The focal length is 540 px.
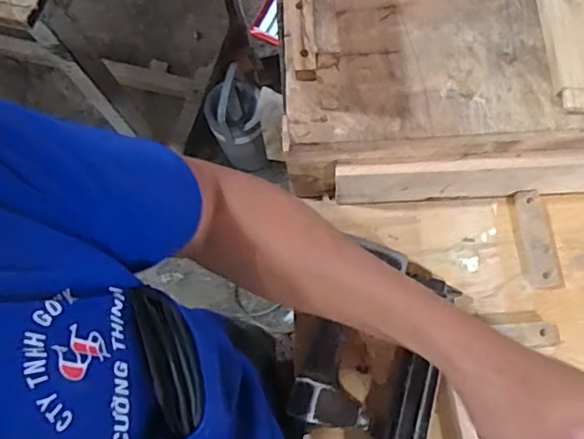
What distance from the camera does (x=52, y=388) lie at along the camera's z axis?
241mm

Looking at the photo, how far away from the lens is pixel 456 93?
20.56 inches

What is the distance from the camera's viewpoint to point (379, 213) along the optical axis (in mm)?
643

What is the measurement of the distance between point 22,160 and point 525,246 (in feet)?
1.736

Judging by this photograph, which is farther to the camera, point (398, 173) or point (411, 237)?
point (411, 237)

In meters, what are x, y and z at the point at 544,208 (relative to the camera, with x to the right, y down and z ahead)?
(0.307, -0.014, 0.626)

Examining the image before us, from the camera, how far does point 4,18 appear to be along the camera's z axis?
2.979ft

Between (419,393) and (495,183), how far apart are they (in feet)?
0.813

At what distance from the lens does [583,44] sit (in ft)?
1.649

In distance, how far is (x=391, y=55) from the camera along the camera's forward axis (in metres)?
0.540

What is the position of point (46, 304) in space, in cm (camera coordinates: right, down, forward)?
(-10.9, 3.7, 25.2)

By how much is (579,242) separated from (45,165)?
0.579 m

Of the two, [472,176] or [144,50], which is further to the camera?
[144,50]

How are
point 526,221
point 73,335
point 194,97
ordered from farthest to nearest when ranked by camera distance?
point 194,97, point 526,221, point 73,335

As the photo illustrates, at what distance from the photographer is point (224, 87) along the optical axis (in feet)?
4.457

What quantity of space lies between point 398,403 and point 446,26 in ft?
1.331

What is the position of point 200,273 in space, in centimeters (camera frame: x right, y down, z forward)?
(-24.0, 14.1, 147.0)

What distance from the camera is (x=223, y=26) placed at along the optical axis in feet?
5.707

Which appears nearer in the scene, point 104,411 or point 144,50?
point 104,411

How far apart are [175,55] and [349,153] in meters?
1.426

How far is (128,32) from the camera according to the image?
191.0 cm

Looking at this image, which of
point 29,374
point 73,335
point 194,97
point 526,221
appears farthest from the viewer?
point 194,97

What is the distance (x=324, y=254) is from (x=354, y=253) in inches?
0.86
